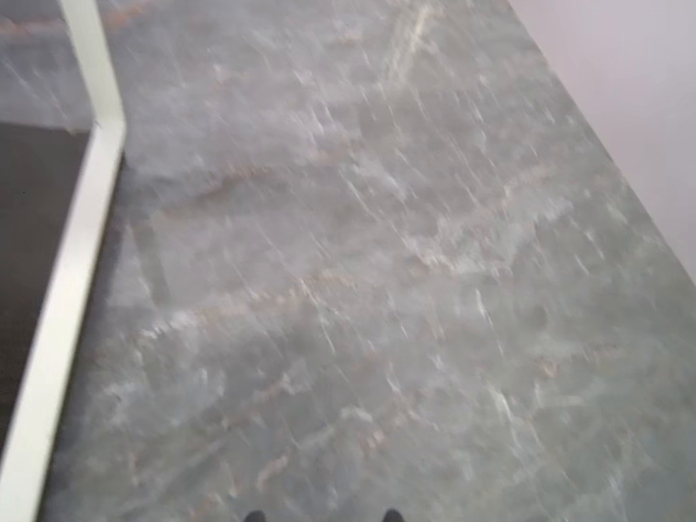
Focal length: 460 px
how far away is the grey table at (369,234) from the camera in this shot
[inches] About 8.4 inches
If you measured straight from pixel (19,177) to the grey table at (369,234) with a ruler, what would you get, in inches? About 5.9 inches
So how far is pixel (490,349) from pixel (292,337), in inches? About 3.3 inches
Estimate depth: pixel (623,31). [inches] About 11.7 inches
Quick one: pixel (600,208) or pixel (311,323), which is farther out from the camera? Pixel (600,208)
